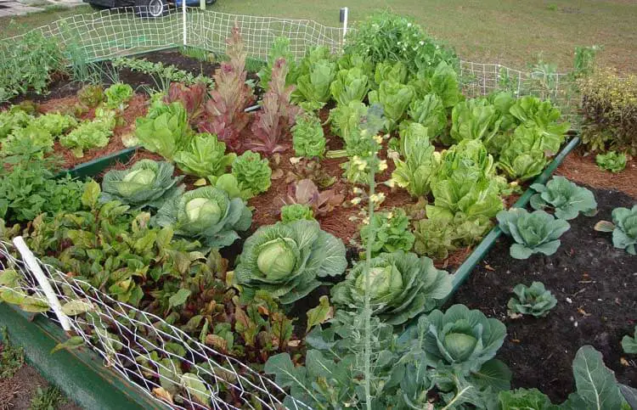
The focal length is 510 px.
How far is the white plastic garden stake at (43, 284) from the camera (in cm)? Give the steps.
Edges: (17, 236), (69, 331)
Physical size ≈ 38.6 cm
Size in pixels = √((69 − 17)² + (331 − 236)²) = 108 px
Depth = focal length × physical size ÷ size in pixels = 510 × 38.6 ÷ 108 = 182.3 cm
